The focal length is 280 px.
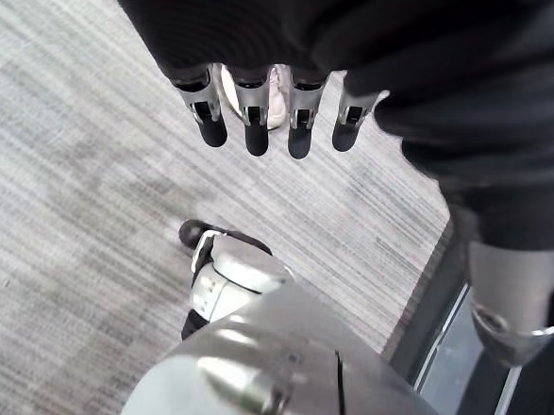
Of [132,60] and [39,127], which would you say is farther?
[132,60]

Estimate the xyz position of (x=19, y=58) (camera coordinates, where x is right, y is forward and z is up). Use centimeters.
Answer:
(-44.7, 52.6, 25.9)

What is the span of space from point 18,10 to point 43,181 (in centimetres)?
31.5

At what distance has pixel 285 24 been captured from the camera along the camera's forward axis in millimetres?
68

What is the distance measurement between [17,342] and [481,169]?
641 mm

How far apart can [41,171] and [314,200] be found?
0.495m

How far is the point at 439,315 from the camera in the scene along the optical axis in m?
0.543

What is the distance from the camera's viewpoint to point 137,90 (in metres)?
0.566

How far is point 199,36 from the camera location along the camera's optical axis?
0.255 ft

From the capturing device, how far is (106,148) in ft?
1.762

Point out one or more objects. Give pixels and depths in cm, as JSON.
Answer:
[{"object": "grey wood-grain floor", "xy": [74, 173], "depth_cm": 51.9}]

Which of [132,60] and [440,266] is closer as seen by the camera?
[132,60]

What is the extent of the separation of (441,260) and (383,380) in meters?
0.627

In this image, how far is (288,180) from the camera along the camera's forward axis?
0.616 metres

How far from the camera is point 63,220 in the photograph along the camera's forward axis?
504mm

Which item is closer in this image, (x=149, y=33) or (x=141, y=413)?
(x=149, y=33)

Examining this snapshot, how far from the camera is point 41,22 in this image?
0.542 meters

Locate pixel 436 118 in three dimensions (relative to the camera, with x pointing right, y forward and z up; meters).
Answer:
(0.033, 0.060, 0.019)
